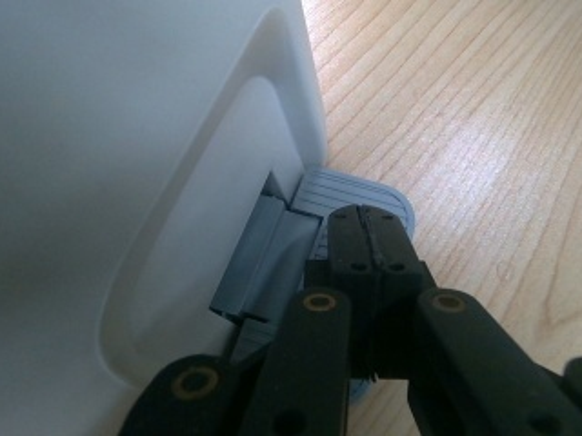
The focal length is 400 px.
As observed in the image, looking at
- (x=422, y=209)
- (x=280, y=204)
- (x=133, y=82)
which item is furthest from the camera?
(x=422, y=209)

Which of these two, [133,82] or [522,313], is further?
[522,313]

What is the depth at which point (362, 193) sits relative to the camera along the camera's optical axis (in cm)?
10.4

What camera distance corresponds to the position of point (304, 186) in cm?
10.4

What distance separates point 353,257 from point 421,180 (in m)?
0.060

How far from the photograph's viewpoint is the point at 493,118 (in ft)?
0.427

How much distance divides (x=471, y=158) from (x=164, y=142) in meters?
0.103

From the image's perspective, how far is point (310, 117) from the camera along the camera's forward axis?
0.343 ft

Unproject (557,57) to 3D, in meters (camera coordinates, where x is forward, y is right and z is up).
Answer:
(0.135, 0.097, 0.059)

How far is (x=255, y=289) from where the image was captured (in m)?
0.090

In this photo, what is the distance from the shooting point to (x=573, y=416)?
1.70 inches

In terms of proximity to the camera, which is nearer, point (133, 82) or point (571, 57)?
point (133, 82)

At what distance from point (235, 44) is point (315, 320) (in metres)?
0.046

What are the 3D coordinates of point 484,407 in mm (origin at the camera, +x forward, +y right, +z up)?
(46, 23, -23)

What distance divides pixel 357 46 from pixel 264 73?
0.313 feet

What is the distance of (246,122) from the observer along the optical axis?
0.259ft

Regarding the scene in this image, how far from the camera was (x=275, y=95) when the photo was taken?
0.286 feet

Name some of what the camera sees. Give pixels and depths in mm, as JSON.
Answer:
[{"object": "grey pedal", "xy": [362, 193], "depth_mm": 104}]
